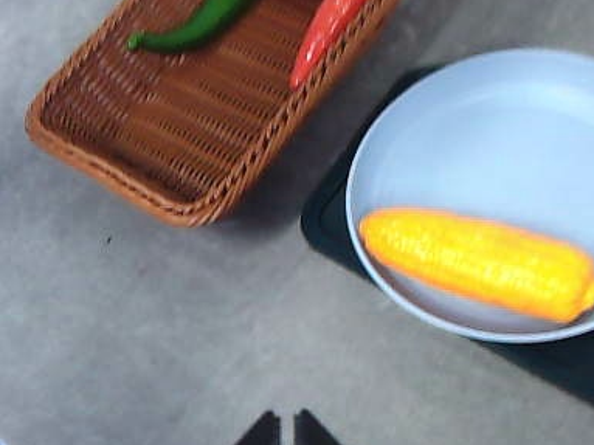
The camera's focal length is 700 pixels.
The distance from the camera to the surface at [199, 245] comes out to 49.5 cm.
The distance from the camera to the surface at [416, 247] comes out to 40.2 cm.
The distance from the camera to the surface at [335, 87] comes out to 53.7 cm.
